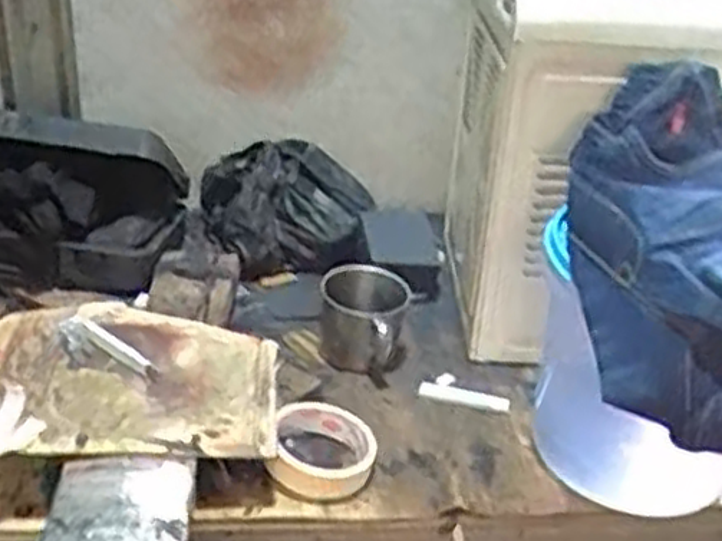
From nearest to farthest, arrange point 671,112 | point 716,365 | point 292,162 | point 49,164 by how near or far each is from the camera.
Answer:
1. point 716,365
2. point 671,112
3. point 49,164
4. point 292,162

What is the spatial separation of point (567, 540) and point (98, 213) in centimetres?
54.7

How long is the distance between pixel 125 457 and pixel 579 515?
370 millimetres

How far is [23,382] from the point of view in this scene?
30.38 inches

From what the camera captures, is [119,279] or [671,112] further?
[119,279]

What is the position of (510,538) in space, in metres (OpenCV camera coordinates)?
(0.122, 0.220, 0.791)

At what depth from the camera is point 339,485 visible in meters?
0.768

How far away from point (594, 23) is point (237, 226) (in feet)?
1.463

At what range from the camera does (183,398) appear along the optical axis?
768mm

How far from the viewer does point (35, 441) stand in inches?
28.07

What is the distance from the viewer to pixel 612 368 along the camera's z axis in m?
0.643

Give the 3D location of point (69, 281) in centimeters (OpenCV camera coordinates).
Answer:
(-29.0, 1.1, 95.7)

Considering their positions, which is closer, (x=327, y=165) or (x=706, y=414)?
(x=706, y=414)

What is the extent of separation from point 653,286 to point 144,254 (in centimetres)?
51.9

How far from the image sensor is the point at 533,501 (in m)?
0.781

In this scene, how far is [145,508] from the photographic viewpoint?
677 millimetres

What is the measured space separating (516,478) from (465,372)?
5.44 inches

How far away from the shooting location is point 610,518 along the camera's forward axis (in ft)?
2.635

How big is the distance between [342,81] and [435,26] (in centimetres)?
15.3

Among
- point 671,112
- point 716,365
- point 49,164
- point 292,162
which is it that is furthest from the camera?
point 292,162

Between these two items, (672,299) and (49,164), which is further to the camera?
(49,164)

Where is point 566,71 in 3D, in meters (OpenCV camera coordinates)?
(0.165, -0.160, 0.779)

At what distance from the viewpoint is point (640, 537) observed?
82.6cm
